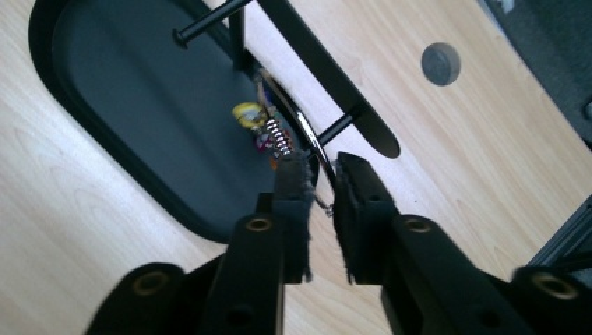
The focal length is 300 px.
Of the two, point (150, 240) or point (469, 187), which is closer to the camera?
point (150, 240)

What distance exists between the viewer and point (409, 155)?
34.0 cm

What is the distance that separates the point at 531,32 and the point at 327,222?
51.26 inches

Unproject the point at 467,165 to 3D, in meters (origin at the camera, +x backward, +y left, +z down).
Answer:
(-0.351, -0.199, -0.002)

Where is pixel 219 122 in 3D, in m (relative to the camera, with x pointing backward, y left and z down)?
(-0.304, 0.076, -0.045)

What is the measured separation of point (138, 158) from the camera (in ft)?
0.961

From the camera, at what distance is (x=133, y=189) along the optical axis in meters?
0.294

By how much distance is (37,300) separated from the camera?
0.282 meters

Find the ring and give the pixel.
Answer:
(307, 131)

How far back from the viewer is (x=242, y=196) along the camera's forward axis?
12.14 inches

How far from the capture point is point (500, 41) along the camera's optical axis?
0.358 meters

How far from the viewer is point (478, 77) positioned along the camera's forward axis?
353 mm

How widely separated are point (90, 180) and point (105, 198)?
0.073ft

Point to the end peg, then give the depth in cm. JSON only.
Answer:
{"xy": [338, 126], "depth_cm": 12.0}

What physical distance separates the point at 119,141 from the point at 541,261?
1485 mm

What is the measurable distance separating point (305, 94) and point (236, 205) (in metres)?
0.136

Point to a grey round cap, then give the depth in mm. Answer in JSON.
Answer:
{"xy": [440, 63], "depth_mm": 346}

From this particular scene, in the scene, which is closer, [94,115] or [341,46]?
[94,115]

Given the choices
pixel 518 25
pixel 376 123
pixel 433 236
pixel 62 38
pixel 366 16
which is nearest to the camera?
pixel 433 236

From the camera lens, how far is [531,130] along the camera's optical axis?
36.4cm
